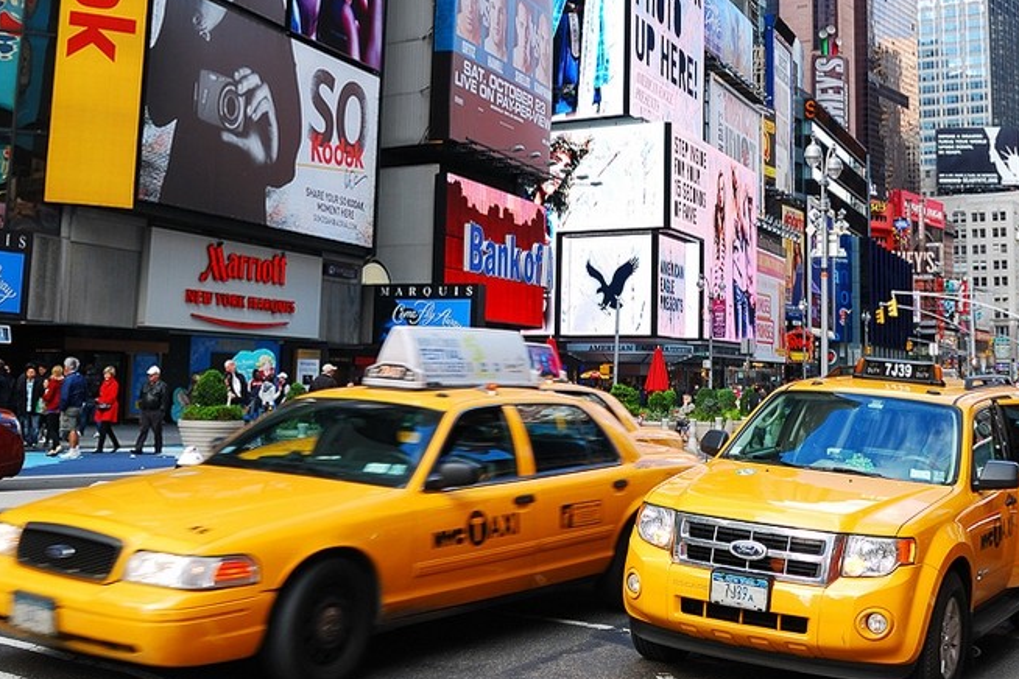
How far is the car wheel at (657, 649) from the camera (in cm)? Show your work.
Endpoints: (629, 636), (685, 656)
Real size ≈ 32.7 cm
Apparent size = √((685 - 629)² + (656 - 636)²) = 59 px
Focal length ≈ 1110 px
Distance = focal length · real size / apparent size = 1110 · 32.7 / 59 = 615.2 cm
